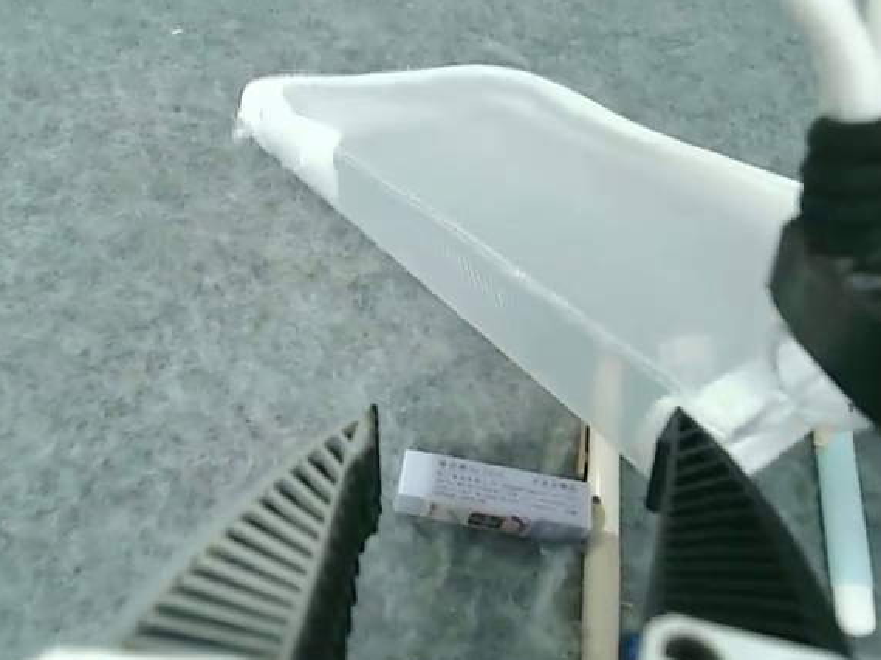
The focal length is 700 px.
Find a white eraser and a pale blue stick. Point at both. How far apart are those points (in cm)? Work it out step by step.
White eraser: at (493, 496), depth: about 20.4 cm
Pale blue stick: at (843, 515), depth: about 22.1 cm
Difference across the image: about 11.1 cm
Depth difference = 22.1 - 20.4 = 1.7 cm
Total distance = sqrt(difference across the image^2 + depth difference^2) = sqrt(11.1^2 + 1.7^2) = 11.2 cm
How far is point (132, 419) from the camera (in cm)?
21.4
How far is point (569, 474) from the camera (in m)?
0.219
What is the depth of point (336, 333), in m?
0.235
